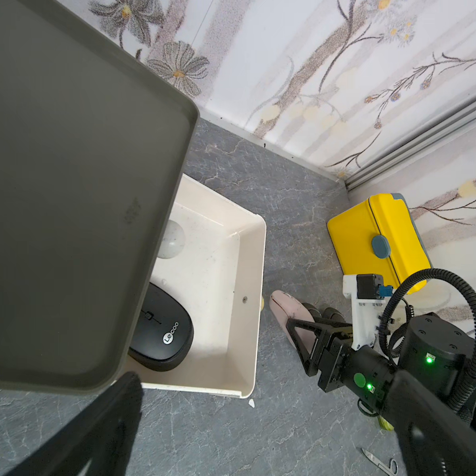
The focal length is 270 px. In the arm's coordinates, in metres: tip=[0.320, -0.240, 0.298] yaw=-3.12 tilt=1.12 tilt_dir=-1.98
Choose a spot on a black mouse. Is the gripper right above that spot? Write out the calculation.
Black mouse: at (163, 336)
Going straight down, the gripper lands at: (173, 386)
Offset right in the picture ≈ 0.030 m (measured parallel to the ground, though from here the point appears left of the landing spot)
Offset up in the picture ≈ 0.038 m
Picture right, in the arm's axes = (cos(yaw), sin(yaw)) = (cos(-3.12), sin(-3.12)) = (-1.000, -0.022)
Picture up, in the arm's axes = (-sin(yaw), cos(yaw)) = (0.022, -1.000)
Move = offset right × picture right + offset up × picture up = 0.030 × (-1.000, -0.022) + 0.038 × (0.022, -1.000) = (-0.029, -0.039) m
Target = tip + move = (0.320, -0.240) + (-0.029, -0.039) = (0.291, -0.279) m
Distance to move = √((-0.029)² + (-0.039)²) = 0.049 m
Lined up (within 0.02 m)? 0.049 ≥ 0.02, so no
